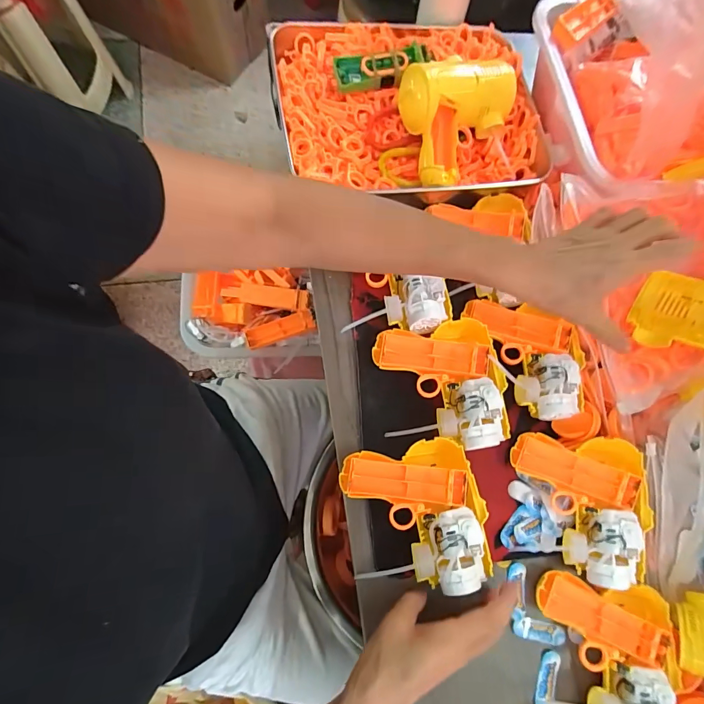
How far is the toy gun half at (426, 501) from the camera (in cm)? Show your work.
Endpoints: (445, 438), (445, 595)
Actual span ≈ 14.4 cm
Span in the image = 595 - 438 = 157 px
Focal length ≈ 380 px
Distance from the camera = focal length × actual span / span in the image = 380 × 14.4 / 157 = 34.9 cm
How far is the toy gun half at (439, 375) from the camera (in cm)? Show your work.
Endpoints: (377, 366), (503, 366)
Actual span ≈ 12.7 cm
Span in the image = 503 - 377 = 126 px
Distance from the camera = focal length × actual span / span in the image = 380 × 12.7 / 126 = 38.3 cm
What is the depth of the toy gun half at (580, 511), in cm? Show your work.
Endpoints: (600, 438), (600, 589)
Actual span ≈ 14.8 cm
Span in the image = 589 - 438 = 151 px
Distance from the camera = focal length × actual span / span in the image = 380 × 14.8 / 151 = 37.2 cm
